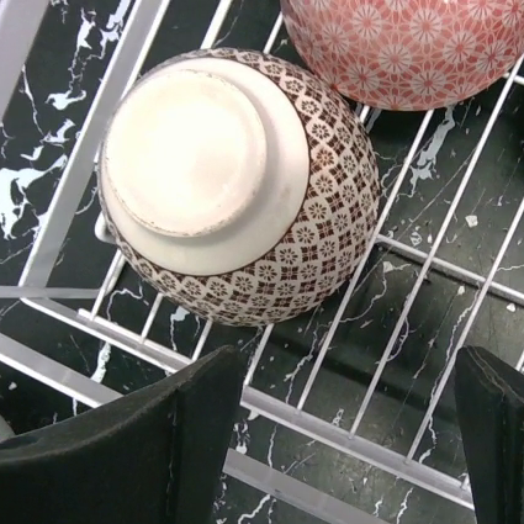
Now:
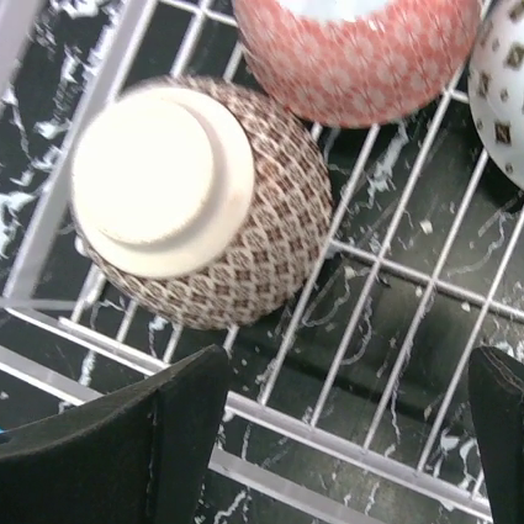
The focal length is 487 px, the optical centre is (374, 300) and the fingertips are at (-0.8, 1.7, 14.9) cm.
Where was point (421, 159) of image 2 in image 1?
[479, 149]
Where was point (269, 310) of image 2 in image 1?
[309, 307]
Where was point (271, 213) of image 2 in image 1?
[324, 206]
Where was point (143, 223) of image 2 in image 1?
[182, 212]
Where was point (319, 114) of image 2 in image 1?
[370, 95]
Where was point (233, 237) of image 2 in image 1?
[283, 232]
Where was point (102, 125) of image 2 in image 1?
[143, 102]
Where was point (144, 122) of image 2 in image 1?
[190, 101]
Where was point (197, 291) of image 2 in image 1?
[239, 289]
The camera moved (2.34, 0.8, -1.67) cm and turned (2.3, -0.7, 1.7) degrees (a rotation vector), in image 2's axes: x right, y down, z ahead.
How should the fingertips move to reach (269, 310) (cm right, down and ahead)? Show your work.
Match in image 1: (309, 307)
Lens distortion: small
With the camera's turn undone = (309, 307) rotated by (-2.3, 0.7, -1.7) degrees = (315, 328)
Shift in x = 315 − 269 = 46 px
Pixels from centre = 315 − 374 = -59 px
Depth = (focal length × move right − pixels from centre × move ahead) ÷ shift = (487 × 2.34 − (-59) × (-1.67)) ÷ 46 = (1139.58 − 98.53) ÷ 46 = 1041.05 ÷ 46 = 22.6 cm
Right of the camera = (x − centre x) × depth ÷ focal length = (269 − 374) × 22.6 ÷ 487 = -4.9 cm
Down from the camera = (y − centre y) × depth ÷ focal length = (310 − 300) × 22.6 ÷ 487 = 0.5 cm
Offset = (right, down, depth) − fingertips = (-4.9, 0.5, 22.6) − (-0.8, 1.7, 14.9) = (-4.1, -1.2, 7.7) cm
Between the fingers? no
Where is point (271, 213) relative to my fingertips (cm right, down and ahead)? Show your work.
Match in image 1: (324, 206)
Lens distortion: small
With the camera's turn undone = (324, 206) rotated by (-2.3, 0.7, -1.7) degrees = (328, 228)
Shift in x = 328 − 271 = 57 px
Pixels from centre = 328 − 374 = -46 px
Depth = (focal length × move right − pixels from centre × move ahead) ÷ shift = (487 × 2.34 − (-46) × (-1.67)) ÷ 57 = (1139.58 − 76.82) ÷ 57 = 1062.76 ÷ 57 = 18.6 cm
Right of the camera = (x − centre x) × depth ÷ focal length = (271 − 374) × 18.6 ÷ 487 = -3.9 cm
Down from the camera = (y − centre y) × depth ÷ focal length = (213 − 300) × 18.6 ÷ 487 = -3.3 cm
Offset = (right, down, depth) − fingertips = (-3.9, -3.3, 18.6) − (-0.8, 1.7, 14.9) = (-3.1, -5.0, 3.7) cm
Between the fingers? no
